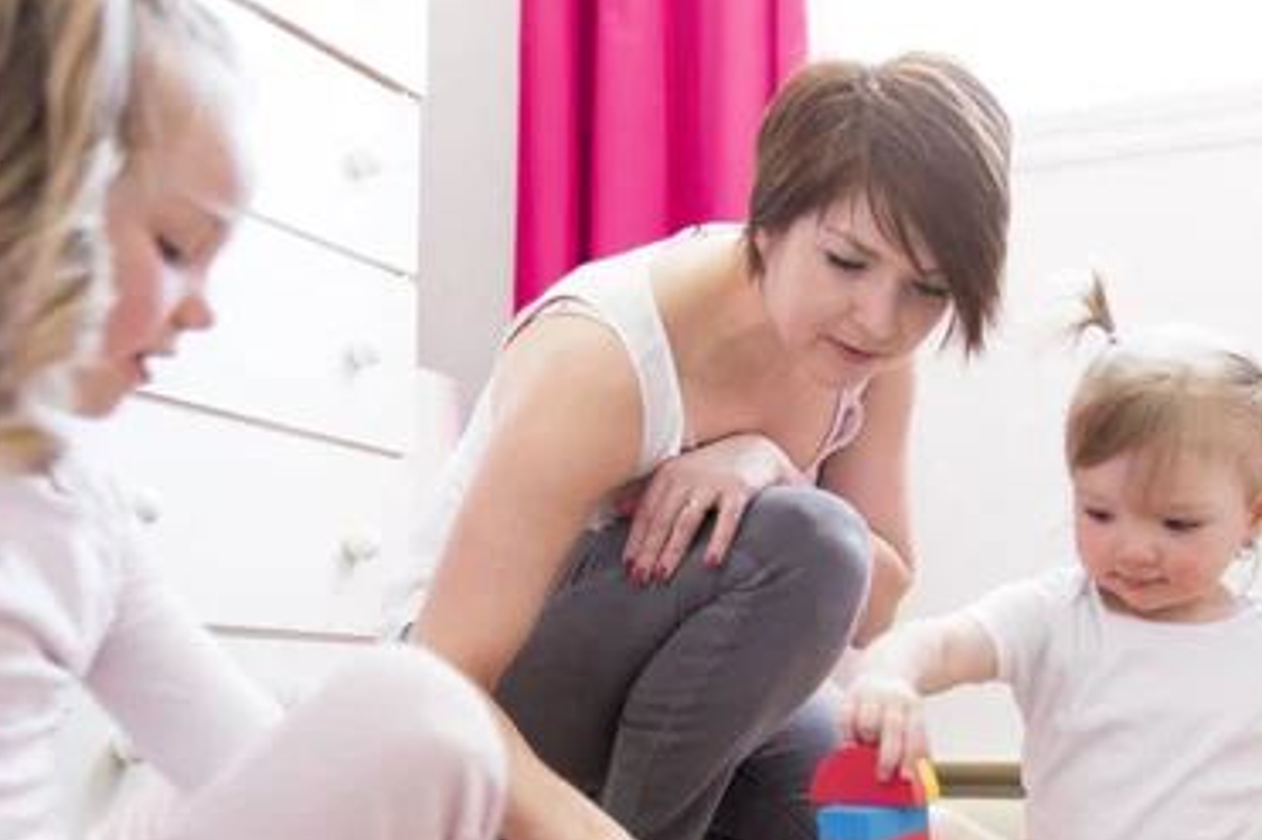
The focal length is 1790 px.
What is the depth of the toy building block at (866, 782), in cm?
114.1
